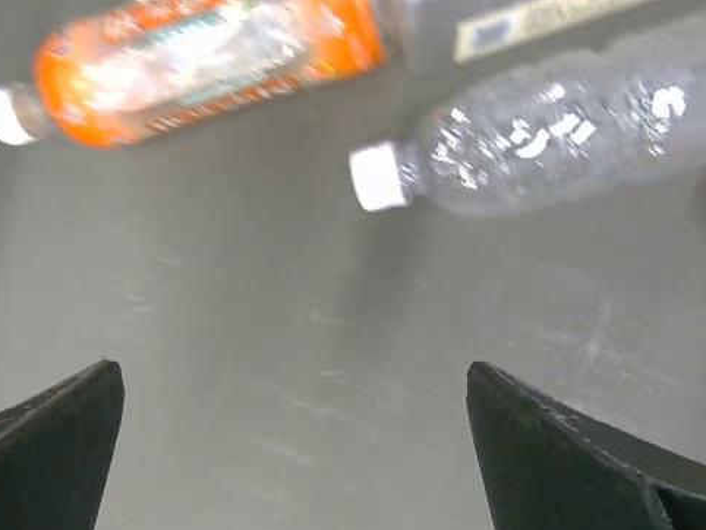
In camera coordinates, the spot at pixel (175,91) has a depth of 0.28 meters.
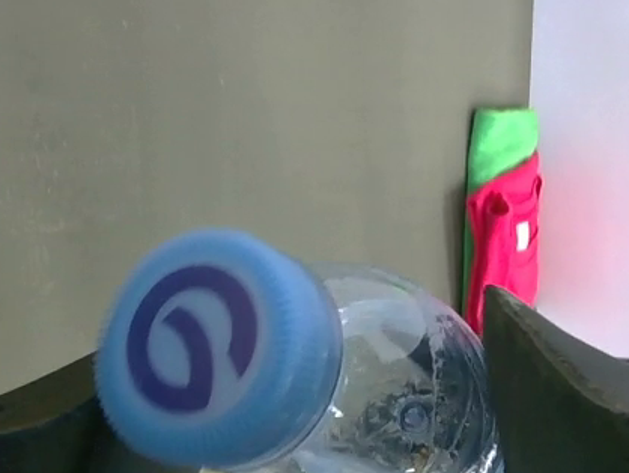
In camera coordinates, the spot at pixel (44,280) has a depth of 0.34 meters.
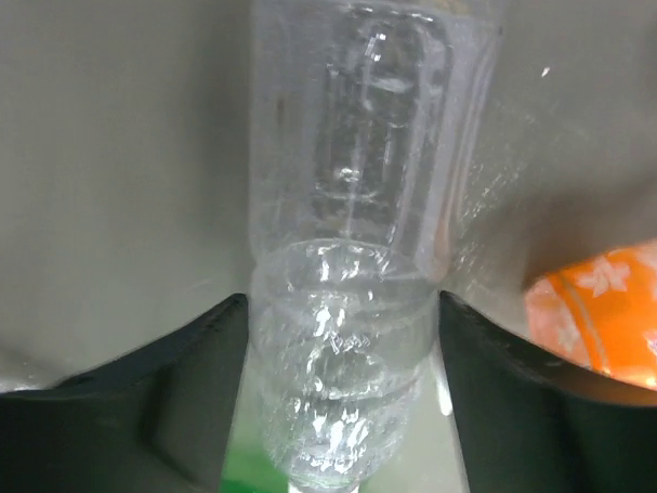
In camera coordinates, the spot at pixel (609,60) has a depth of 0.14 meters.
